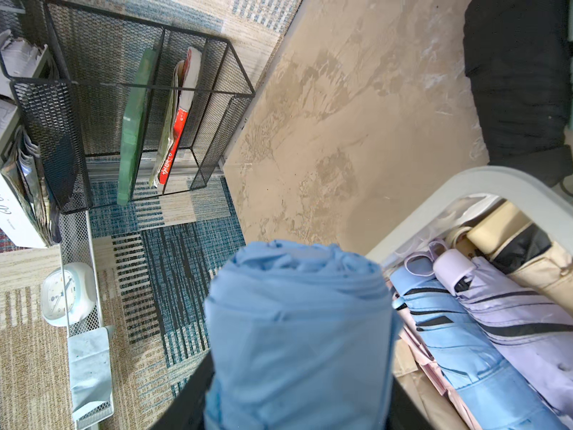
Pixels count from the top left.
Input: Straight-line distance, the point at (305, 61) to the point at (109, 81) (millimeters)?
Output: 360 millimetres
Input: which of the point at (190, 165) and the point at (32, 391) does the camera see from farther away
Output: the point at (190, 165)
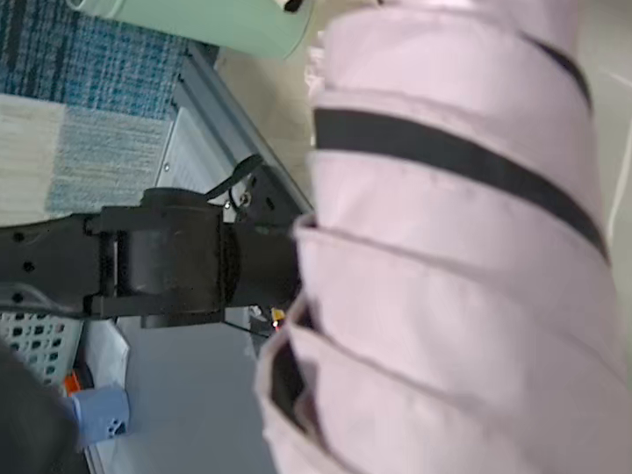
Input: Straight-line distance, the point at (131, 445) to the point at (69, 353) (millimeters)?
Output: 188 millimetres
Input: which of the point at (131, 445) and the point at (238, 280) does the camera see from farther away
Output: the point at (131, 445)
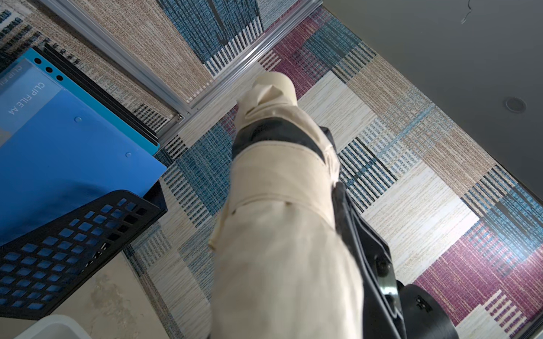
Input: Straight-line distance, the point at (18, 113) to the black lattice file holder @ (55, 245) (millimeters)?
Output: 183 millimetres
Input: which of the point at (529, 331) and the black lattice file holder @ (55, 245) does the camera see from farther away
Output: the point at (529, 331)
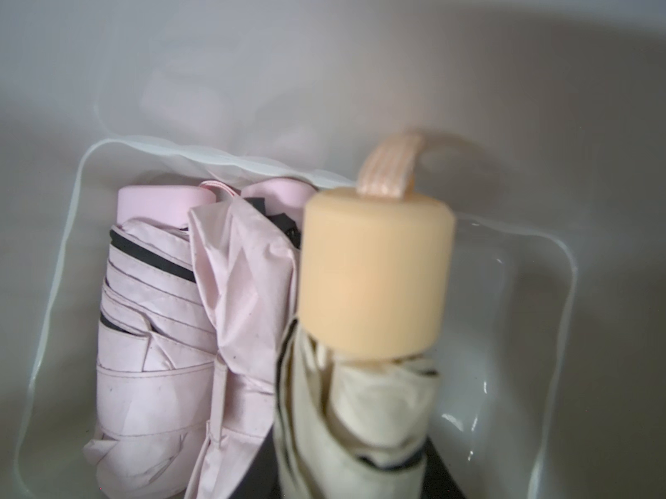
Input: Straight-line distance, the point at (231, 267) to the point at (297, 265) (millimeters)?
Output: 28 millimetres
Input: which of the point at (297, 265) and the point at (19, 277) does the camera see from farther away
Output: the point at (19, 277)
